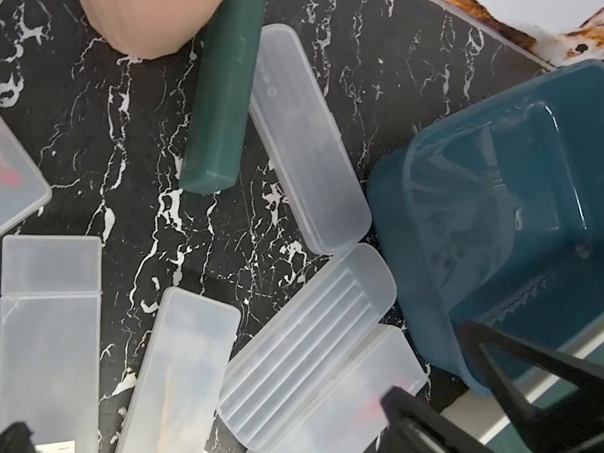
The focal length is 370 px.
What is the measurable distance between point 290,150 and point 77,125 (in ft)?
0.637

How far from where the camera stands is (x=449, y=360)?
39.1cm

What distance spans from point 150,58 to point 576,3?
51.3 centimetres

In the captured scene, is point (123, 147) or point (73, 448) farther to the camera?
point (123, 147)

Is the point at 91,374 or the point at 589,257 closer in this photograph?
the point at 91,374

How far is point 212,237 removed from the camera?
33.4cm

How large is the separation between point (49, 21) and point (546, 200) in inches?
23.92

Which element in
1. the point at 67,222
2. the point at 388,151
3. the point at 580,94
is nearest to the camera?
the point at 67,222

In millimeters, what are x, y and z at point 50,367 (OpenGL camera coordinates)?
(-184, -98, -234)

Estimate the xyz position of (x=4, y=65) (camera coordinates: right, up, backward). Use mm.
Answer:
(-235, 122, -248)

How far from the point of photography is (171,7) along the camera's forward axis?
0.225 metres

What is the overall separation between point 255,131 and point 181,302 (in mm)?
173

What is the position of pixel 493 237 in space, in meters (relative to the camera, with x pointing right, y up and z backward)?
(0.219, -0.013, -0.517)

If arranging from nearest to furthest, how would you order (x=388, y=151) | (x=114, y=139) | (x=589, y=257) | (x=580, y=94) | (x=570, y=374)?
(x=570, y=374)
(x=114, y=139)
(x=388, y=151)
(x=580, y=94)
(x=589, y=257)

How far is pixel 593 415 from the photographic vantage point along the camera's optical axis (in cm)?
23.3

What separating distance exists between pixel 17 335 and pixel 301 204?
26.4cm

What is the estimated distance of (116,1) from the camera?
21.4cm

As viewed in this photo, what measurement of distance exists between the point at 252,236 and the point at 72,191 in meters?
0.167

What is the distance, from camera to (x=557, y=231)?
57.9cm

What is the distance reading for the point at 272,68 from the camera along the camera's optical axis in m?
0.358

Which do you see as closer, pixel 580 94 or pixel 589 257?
pixel 580 94

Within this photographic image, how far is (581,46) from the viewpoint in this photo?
0.606m

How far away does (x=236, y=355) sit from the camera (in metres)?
0.336
